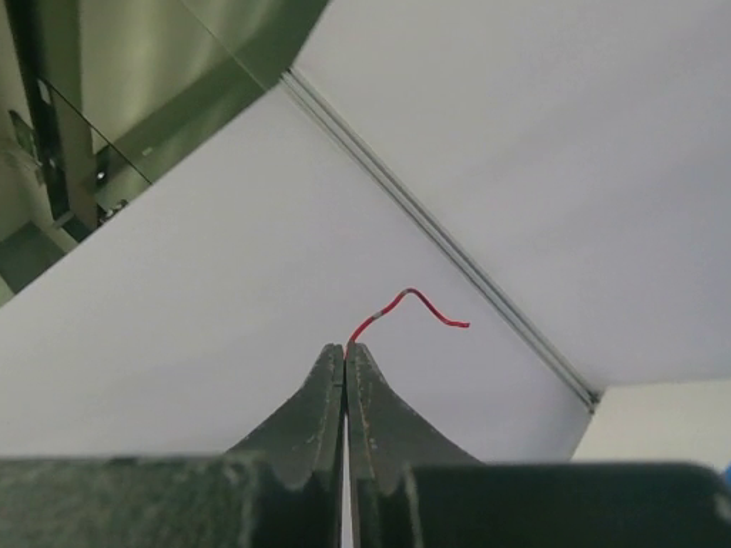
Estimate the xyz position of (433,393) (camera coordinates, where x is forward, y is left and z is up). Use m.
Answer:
(1.088, -0.133, -0.235)

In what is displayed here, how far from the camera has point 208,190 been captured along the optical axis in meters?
0.987

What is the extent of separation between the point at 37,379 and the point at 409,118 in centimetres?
74.0

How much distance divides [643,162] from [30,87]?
255.0cm

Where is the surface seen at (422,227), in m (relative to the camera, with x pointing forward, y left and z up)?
(1.146, -0.116, 0.096)

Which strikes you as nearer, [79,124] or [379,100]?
[379,100]

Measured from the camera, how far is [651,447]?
3.187 feet

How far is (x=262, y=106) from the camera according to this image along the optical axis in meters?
1.071

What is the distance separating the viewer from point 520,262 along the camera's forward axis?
1.083 m

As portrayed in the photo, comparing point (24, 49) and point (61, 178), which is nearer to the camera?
point (24, 49)

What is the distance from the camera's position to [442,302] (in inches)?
45.06

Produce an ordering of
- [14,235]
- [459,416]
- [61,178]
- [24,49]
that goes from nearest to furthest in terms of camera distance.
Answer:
1. [459,416]
2. [24,49]
3. [61,178]
4. [14,235]

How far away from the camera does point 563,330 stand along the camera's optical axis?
1.149 m

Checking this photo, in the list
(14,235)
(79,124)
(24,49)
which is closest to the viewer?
(24,49)

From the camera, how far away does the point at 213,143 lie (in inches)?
39.83

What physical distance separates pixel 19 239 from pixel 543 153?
393.8 cm

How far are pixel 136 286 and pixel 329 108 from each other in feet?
1.660

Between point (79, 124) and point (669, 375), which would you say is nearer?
point (669, 375)

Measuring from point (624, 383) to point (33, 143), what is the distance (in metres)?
2.852

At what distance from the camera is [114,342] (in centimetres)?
86.1

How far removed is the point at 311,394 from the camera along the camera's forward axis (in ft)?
0.340

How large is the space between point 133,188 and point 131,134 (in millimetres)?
434

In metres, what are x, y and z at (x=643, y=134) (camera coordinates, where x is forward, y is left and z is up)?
(0.759, -0.374, 0.188)
